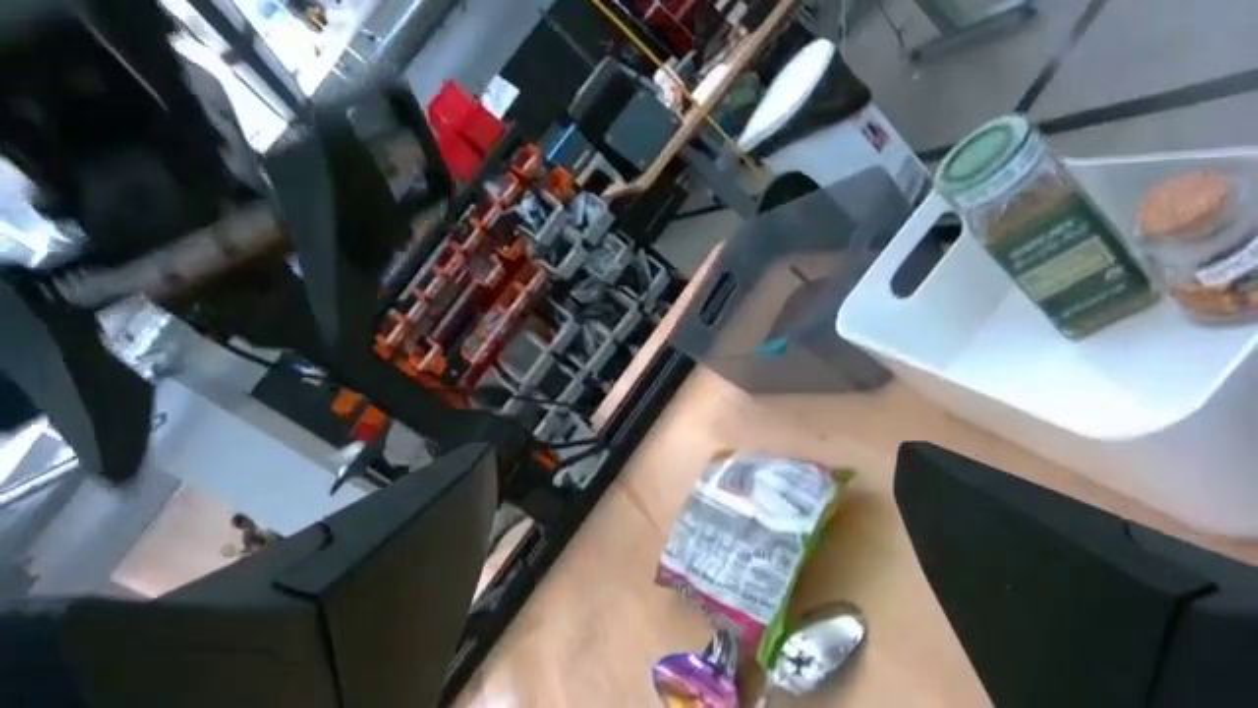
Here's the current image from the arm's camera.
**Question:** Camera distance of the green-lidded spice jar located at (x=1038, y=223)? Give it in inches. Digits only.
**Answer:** 10.9

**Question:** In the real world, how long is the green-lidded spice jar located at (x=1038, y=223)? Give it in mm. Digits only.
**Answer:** 112

